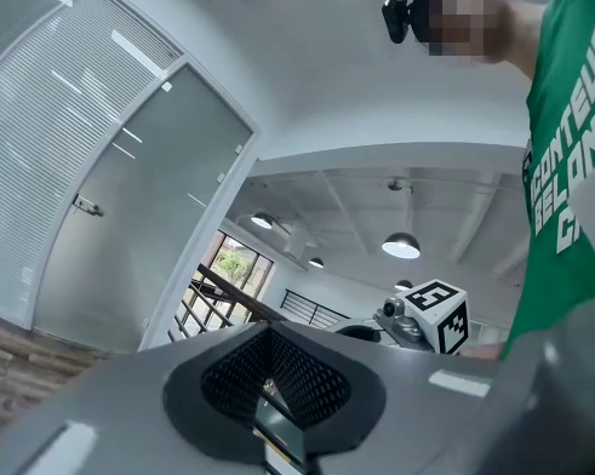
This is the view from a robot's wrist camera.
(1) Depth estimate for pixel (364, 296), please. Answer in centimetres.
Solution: 612.4 cm
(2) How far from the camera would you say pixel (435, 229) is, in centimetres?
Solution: 408.0 cm
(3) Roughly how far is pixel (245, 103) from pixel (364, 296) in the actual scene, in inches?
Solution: 250.4 in
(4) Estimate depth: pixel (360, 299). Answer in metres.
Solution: 6.119 m
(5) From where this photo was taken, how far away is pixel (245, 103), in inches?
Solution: 55.9 in
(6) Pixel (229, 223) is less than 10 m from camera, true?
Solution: yes
